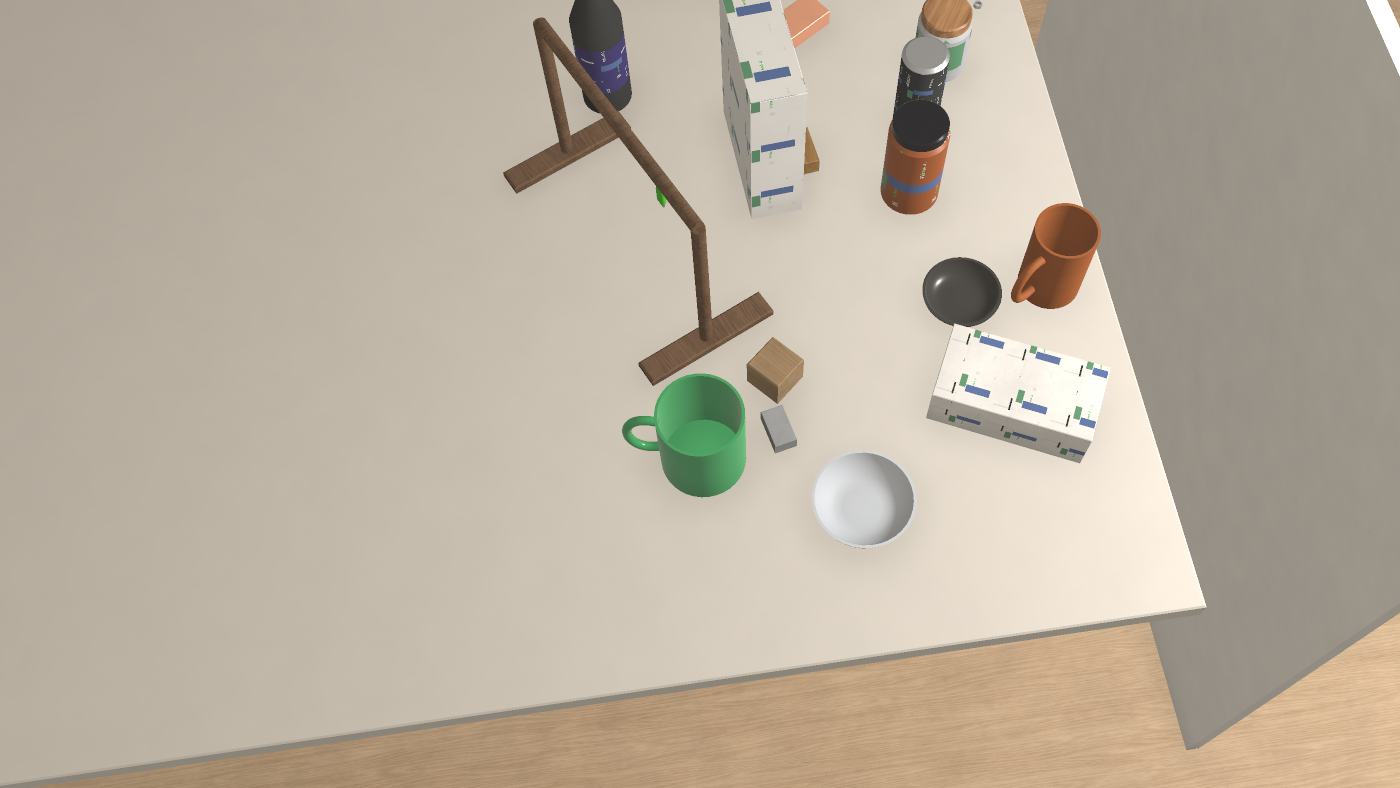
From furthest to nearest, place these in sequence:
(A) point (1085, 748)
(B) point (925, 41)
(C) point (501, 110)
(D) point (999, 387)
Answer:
(A) point (1085, 748) > (C) point (501, 110) > (B) point (925, 41) > (D) point (999, 387)

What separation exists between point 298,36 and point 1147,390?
132.8 centimetres

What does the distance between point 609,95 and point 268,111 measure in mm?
427

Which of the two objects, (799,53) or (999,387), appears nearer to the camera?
(999,387)

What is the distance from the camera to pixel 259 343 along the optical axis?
61.21 inches

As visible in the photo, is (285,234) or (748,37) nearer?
(748,37)

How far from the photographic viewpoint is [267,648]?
4.602 ft

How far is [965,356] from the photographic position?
1446 millimetres

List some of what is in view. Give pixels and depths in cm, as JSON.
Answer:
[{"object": "jar", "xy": [948, 29], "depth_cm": 158.3}, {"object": "cube", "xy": [775, 370], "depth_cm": 146.6}]

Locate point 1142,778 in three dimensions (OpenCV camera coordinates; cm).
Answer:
(69.2, 60.2, 215.0)

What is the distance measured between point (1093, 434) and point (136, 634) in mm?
1003

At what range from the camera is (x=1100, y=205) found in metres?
2.203

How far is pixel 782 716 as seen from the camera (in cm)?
221.4

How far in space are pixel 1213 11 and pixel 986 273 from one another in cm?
48.0

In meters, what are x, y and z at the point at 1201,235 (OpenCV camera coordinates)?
(0.664, -0.210, 1.820)

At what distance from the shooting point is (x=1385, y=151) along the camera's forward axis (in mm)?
1346

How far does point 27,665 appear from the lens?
140.5 cm

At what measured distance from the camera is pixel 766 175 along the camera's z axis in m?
1.524
